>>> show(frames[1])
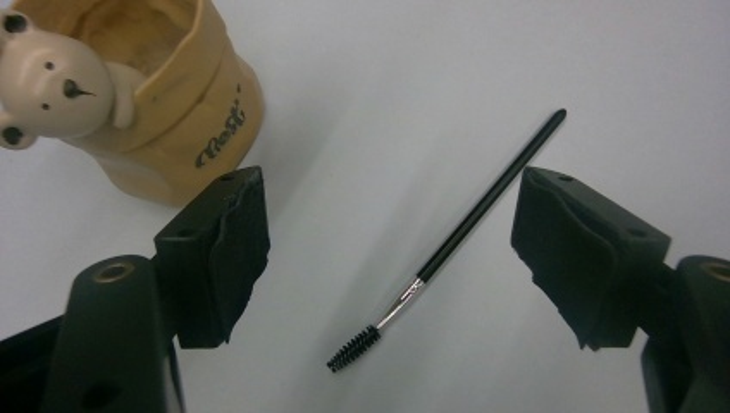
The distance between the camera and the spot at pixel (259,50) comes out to 8.4 inches.
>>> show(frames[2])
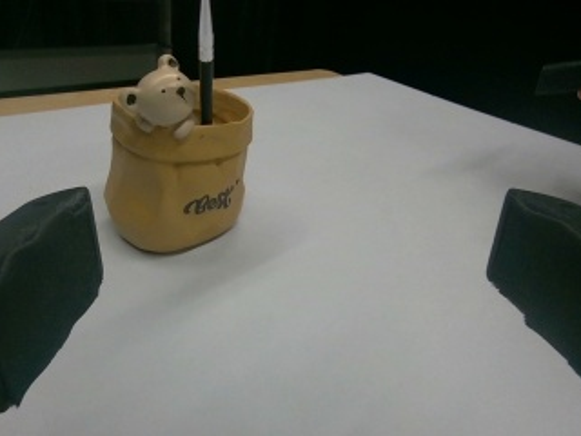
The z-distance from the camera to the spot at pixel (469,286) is 10.0 inches.
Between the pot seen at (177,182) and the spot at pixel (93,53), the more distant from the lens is the spot at pixel (93,53).
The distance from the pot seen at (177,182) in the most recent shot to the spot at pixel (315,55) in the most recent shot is 52.9 inches.
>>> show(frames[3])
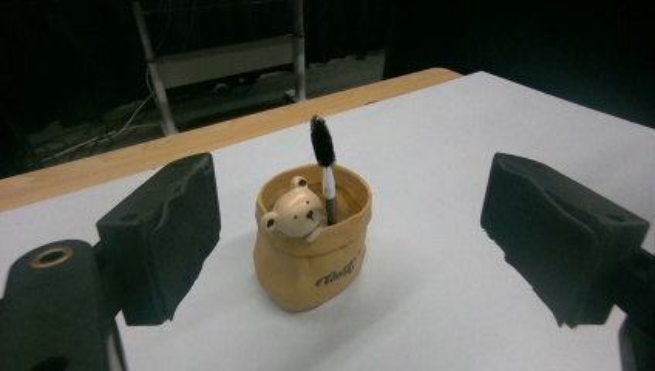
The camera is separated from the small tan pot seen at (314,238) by 7.7 inches.
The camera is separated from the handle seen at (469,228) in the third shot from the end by 7.0 inches.
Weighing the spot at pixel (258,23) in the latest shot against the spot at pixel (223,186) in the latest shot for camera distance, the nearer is the spot at pixel (223,186) in the latest shot.
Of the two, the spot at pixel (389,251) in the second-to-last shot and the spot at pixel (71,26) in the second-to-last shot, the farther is the spot at pixel (71,26) in the second-to-last shot.
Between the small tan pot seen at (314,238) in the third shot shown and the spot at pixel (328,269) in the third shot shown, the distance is 1.3 inches.
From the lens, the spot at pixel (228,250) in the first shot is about 3.2 inches away.
